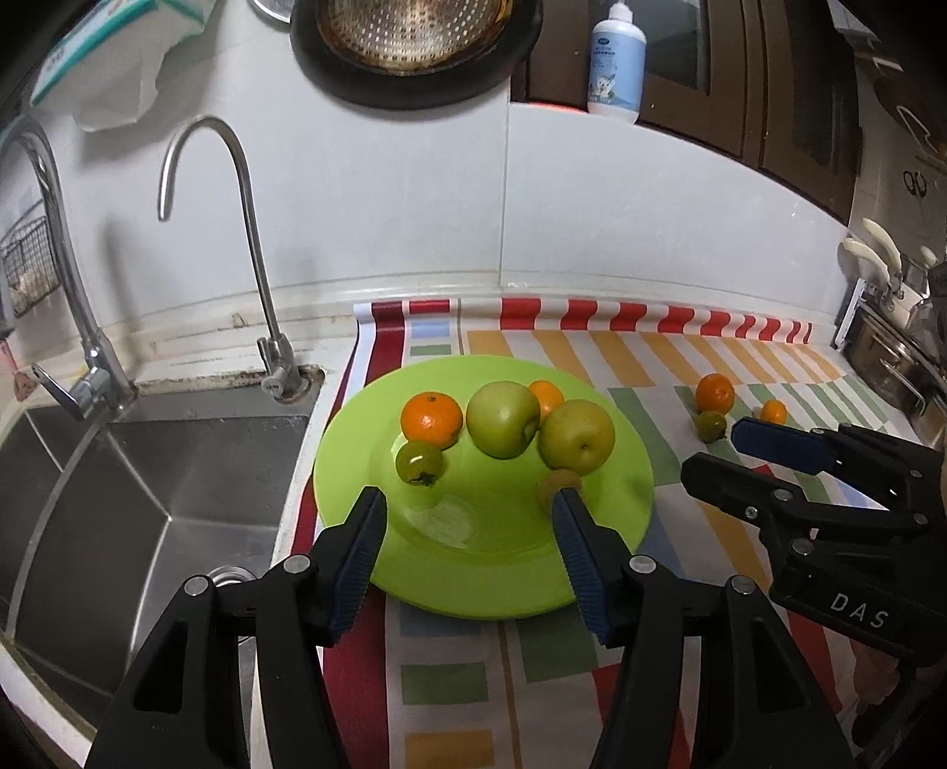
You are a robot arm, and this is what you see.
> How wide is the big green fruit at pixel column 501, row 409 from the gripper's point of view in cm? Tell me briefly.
About 4.8 cm across.
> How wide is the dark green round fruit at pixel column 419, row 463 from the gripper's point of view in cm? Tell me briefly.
About 2.9 cm across.
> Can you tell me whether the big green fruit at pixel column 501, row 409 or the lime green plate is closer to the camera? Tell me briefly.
The nearer one is the lime green plate.
